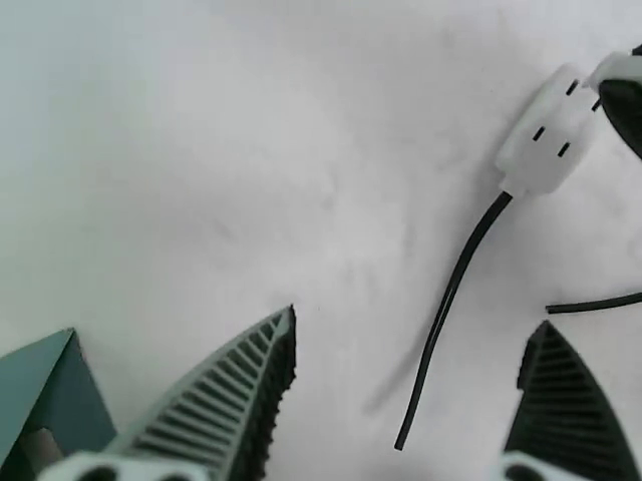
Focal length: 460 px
Taking depth into account, what's the distance between point (264, 374) and the slotted socket at (547, 131)?
Answer: Approx. 15.9 cm
What distance separates point (225, 34) from the camera?
Answer: Approx. 20.6 cm
Distance of the black lead at (446, 302) from camera < 12 cm? Reply YES or NO.
Answer: NO
